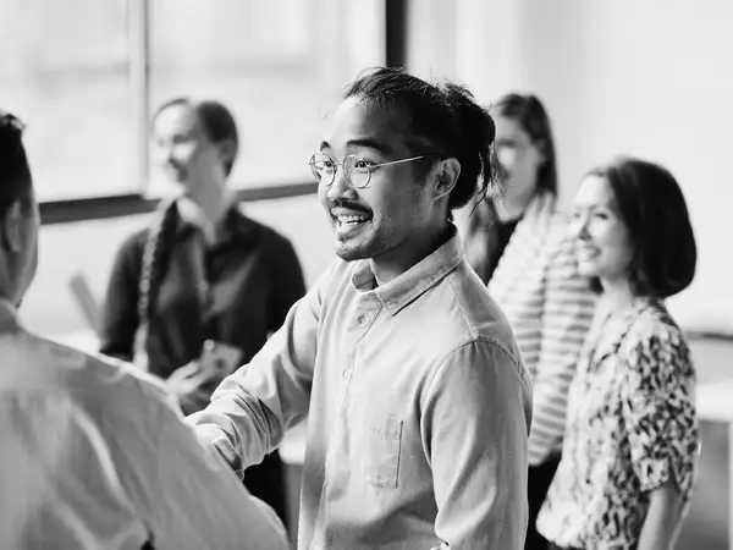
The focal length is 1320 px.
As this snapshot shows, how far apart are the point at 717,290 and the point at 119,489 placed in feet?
11.6

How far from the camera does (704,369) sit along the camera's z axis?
4.29 metres

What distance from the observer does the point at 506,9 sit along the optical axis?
482cm

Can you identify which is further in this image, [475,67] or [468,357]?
[475,67]

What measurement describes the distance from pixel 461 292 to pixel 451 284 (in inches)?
0.8

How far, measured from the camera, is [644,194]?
250cm

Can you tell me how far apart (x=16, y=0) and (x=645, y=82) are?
2151 millimetres

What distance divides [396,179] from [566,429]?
107cm

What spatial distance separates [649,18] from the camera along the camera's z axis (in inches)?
179

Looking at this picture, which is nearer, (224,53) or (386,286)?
(386,286)

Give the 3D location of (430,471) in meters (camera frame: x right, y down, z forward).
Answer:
(0.08, 0.23, 1.56)

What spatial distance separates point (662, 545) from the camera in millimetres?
2272

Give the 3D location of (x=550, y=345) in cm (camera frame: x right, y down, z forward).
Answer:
(39, 15, 280)

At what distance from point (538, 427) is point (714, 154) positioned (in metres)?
1.99

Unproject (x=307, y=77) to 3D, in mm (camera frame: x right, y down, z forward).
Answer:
(-211, -702, 4708)

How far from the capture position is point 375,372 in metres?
1.61

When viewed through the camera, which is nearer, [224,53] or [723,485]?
[723,485]

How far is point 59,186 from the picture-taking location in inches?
148

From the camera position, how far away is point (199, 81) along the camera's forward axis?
424cm

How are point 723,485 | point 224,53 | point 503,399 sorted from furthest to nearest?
point 224,53 > point 723,485 > point 503,399

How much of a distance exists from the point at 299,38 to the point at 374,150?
312 centimetres

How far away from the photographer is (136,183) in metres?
3.99

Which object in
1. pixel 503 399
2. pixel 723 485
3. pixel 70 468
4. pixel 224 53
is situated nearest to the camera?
pixel 70 468
